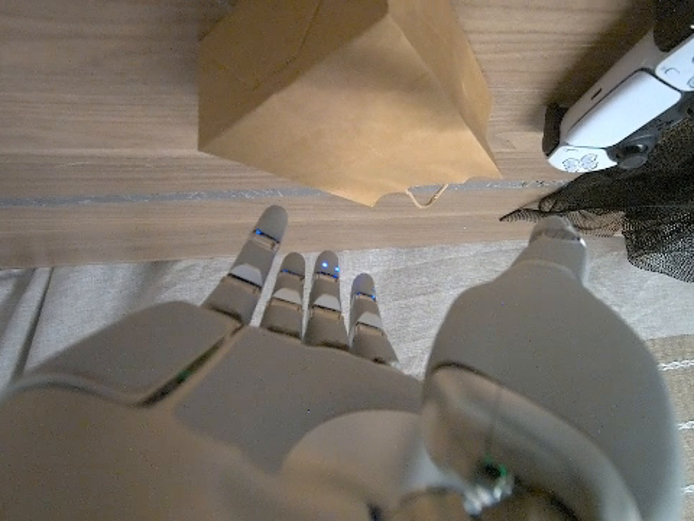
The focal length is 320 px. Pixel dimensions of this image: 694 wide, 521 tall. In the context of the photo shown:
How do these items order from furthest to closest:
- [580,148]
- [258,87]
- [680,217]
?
[680,217] → [580,148] → [258,87]

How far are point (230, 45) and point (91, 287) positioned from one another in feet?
1.97

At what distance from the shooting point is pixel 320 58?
0.12 meters

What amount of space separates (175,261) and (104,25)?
19.17 inches

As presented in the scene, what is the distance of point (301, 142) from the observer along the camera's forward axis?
17.3cm

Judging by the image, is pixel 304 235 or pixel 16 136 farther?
pixel 304 235

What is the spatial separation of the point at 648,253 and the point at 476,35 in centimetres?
41.1

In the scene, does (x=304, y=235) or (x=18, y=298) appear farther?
(x=18, y=298)

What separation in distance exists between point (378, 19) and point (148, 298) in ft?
2.06

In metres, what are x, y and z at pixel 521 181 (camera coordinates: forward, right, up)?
(0.373, 0.215, 0.089)

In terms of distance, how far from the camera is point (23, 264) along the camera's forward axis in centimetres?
57.5

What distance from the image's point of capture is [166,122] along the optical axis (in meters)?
0.25

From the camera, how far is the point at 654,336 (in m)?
0.59

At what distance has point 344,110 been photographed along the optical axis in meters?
0.15

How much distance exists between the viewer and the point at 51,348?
58.7cm

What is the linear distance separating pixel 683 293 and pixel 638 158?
0.67 meters

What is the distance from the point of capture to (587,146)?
0.22 metres

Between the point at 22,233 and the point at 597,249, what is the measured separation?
95.8 cm

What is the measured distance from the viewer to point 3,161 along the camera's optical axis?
29.6 centimetres

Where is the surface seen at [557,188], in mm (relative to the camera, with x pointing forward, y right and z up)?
(401, 282, 88)

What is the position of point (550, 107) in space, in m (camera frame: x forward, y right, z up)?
(0.242, 0.163, 0.112)

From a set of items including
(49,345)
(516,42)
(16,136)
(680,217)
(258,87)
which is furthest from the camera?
(49,345)

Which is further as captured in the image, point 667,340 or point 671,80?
point 667,340
